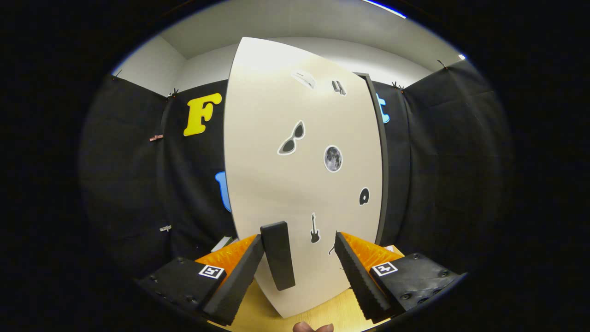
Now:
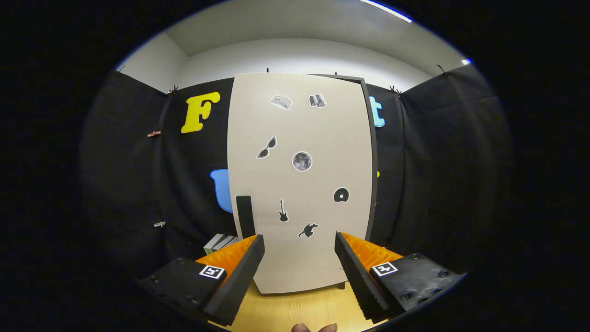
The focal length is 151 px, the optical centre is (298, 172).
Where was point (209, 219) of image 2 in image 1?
[215, 222]
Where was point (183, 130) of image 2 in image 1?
[186, 133]
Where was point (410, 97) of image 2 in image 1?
[412, 92]
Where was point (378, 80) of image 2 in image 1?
[380, 76]
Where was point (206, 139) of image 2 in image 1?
[209, 141]
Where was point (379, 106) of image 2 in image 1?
[382, 102]
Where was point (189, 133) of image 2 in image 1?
[191, 136]
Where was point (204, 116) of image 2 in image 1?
[207, 118]
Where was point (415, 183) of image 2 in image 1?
[422, 179]
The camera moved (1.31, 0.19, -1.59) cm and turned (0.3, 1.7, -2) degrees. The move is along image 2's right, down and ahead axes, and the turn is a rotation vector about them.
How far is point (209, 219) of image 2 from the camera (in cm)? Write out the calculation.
Match in image 1: (215, 222)
Lens distortion: too large to triangulate
Estimated depth: about 72.5 cm
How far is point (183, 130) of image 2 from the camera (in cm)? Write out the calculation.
Match in image 1: (186, 133)
Lens distortion: too large to triangulate
Estimated depth: about 69.6 cm
